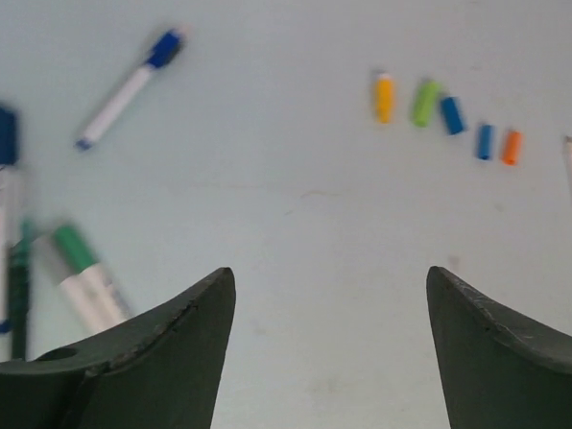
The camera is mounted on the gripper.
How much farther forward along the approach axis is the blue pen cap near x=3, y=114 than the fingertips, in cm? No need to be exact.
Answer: approximately 14 cm
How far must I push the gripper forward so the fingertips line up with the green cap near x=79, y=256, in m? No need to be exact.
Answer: approximately 0.07 m
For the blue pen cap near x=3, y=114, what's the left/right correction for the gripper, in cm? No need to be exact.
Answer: 21 cm left
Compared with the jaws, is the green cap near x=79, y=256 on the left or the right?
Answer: left
